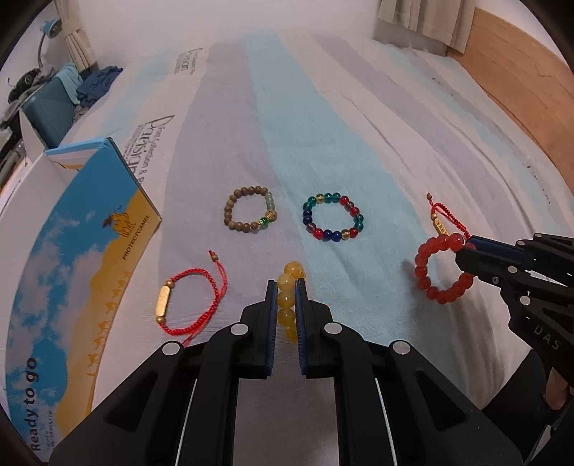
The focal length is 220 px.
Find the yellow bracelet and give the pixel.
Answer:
(287,297)

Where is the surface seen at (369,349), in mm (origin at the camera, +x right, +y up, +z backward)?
(29, -38, -63)

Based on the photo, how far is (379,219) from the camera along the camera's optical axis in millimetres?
229

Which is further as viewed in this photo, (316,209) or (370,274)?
(316,209)

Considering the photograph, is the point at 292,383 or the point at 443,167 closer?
the point at 292,383

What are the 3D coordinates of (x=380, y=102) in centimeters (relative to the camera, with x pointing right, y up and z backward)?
(22.2, 30.8, -41.0)

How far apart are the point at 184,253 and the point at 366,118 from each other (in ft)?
1.250

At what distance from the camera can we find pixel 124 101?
18.80 inches

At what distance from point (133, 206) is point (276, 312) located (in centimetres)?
17.5

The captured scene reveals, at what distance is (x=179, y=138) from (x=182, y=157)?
6.6cm

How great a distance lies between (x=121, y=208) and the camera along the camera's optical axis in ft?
0.526

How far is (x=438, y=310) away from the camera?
0.580 ft

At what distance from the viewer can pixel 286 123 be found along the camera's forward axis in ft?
1.102

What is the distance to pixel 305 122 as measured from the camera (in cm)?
33.9

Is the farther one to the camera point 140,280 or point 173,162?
point 173,162

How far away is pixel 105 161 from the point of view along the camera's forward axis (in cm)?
12.8

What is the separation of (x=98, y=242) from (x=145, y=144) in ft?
0.898

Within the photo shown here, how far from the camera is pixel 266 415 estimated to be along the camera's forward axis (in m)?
0.134
